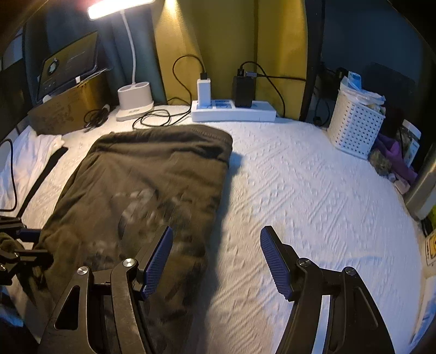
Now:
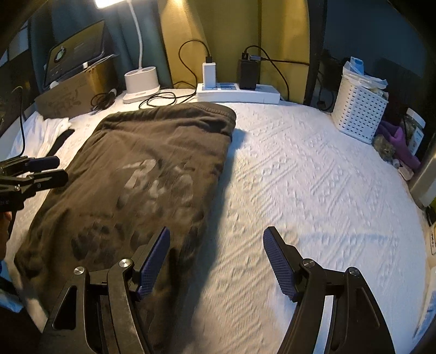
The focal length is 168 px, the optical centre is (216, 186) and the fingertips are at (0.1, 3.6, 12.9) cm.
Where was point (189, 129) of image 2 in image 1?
[185, 156]
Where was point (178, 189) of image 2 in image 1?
[177, 222]
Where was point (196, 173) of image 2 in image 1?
[193, 206]
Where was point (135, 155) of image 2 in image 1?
[131, 182]
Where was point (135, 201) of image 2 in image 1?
[135, 232]
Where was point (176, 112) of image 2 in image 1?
[171, 135]
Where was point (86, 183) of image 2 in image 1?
[85, 210]
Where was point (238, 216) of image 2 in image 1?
[237, 250]
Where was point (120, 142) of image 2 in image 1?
[115, 167]
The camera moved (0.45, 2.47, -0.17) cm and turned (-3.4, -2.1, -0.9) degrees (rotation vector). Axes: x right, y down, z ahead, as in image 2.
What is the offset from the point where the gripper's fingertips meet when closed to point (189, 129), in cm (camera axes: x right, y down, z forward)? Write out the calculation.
In image 1: (185, 156)
Lens distortion: too large to triangulate
Depth by eye ≈ 22.0 cm
Right of the camera ≈ -3.7 cm
Down from the camera ≈ -7.8 cm
From the fingertips = (right, down, depth) - fingertips = (-3.7, -7.8, 22.0) - (0.1, 3.6, 12.9) = (-3.8, -11.4, 9.1) cm
Between the fingers? no
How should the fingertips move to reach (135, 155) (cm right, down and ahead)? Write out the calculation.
In image 1: (131, 182)
Lens distortion: too large to triangulate
Depth by eye ≈ 18.8 cm
Right of the camera ≈ -10.1 cm
Down from the camera ≈ -3.9 cm
From the fingertips = (right, down, depth) - fingertips = (-10.1, -3.9, 18.8) - (0.1, 3.6, 12.9) = (-10.2, -7.5, 5.9) cm
Between the fingers? no
